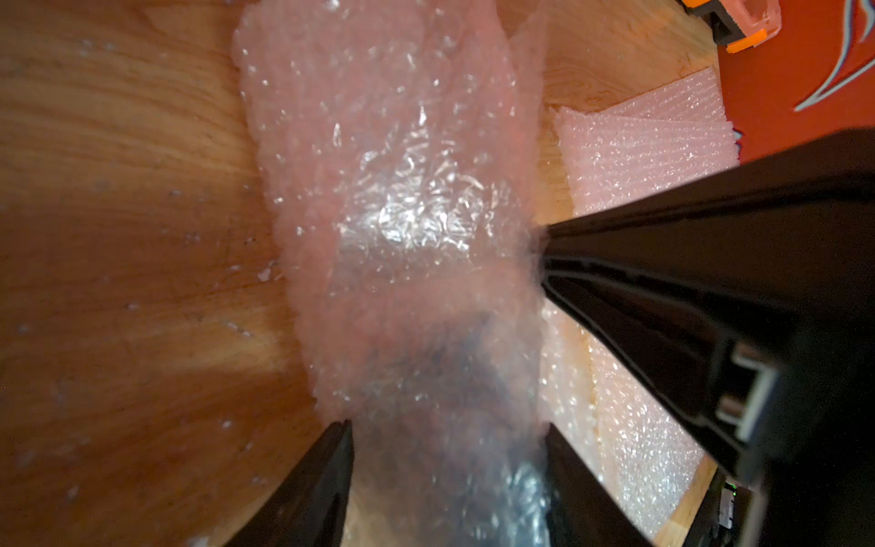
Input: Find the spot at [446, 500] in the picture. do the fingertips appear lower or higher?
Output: Higher.
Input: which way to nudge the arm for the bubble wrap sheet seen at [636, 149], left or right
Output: Right.
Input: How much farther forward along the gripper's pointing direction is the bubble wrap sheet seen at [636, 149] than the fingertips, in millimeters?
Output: 203 mm.
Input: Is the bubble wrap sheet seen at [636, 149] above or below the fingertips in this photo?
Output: Above.
